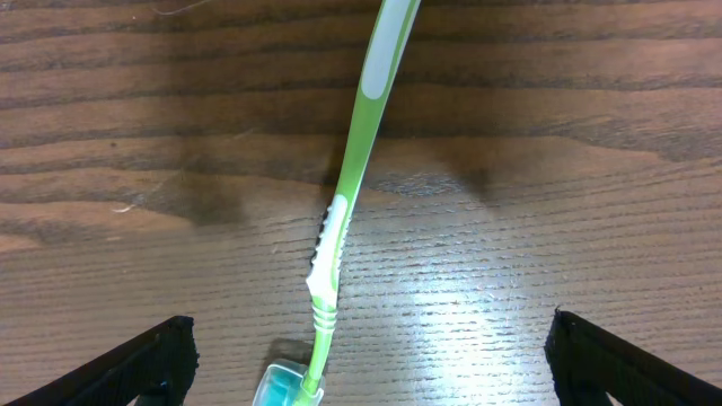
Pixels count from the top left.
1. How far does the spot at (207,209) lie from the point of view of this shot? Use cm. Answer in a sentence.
The distance between the lens and the spot at (207,209) is 12.9 centimeters.
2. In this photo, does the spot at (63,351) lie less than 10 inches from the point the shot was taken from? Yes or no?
yes
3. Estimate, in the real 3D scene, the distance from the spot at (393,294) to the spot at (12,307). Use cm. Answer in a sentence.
The distance of the spot at (393,294) from the spot at (12,307) is about 15.1 centimeters.
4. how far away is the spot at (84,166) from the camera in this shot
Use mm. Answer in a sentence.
The depth of the spot at (84,166) is 127 millimeters.
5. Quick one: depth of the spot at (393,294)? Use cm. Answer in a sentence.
Seen from the camera, the spot at (393,294) lies at a depth of 13.6 centimeters.
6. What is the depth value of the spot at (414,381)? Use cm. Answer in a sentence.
In camera coordinates, the spot at (414,381) has a depth of 14.6 centimeters.
